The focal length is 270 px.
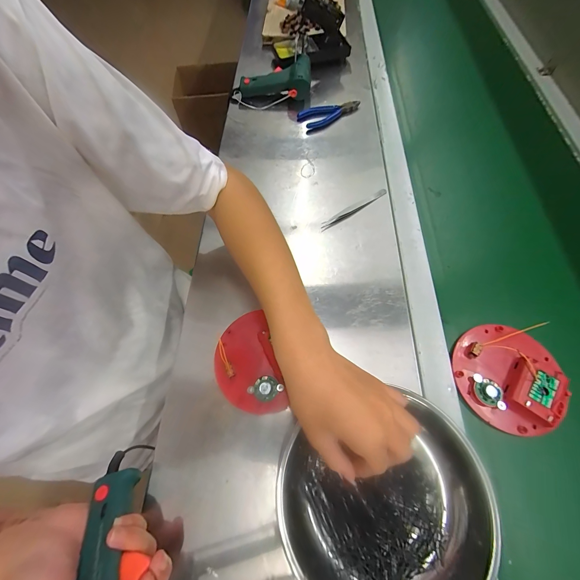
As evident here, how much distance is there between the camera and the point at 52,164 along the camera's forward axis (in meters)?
0.225

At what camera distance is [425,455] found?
0.938 ft

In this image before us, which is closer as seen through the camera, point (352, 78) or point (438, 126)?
point (352, 78)

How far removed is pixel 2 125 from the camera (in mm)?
177

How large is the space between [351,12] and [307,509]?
1000 mm

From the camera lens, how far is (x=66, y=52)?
7.38 inches

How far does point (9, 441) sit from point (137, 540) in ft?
0.470

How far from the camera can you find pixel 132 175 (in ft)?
0.822

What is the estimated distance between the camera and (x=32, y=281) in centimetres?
22.3

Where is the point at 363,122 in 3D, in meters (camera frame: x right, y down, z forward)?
(0.142, -0.326, 0.532)

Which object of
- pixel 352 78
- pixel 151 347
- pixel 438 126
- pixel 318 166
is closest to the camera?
pixel 151 347

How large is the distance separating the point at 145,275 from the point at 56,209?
18.4 cm

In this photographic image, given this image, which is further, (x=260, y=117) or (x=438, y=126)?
(x=438, y=126)

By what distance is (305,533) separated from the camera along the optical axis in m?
0.261

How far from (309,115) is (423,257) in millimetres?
362

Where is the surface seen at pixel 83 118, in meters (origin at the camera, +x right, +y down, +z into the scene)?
(-0.153, -0.126, 0.202)

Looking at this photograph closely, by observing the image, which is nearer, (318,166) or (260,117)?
(318,166)

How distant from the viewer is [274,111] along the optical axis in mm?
569

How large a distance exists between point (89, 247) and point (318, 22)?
68.3cm

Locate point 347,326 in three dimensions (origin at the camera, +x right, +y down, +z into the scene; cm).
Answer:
(7.6, 4.8, 35.9)

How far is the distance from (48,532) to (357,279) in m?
0.403

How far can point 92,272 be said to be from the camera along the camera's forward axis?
0.314 meters

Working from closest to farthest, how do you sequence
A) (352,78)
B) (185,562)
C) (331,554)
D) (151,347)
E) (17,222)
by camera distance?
(17,222), (331,554), (185,562), (151,347), (352,78)
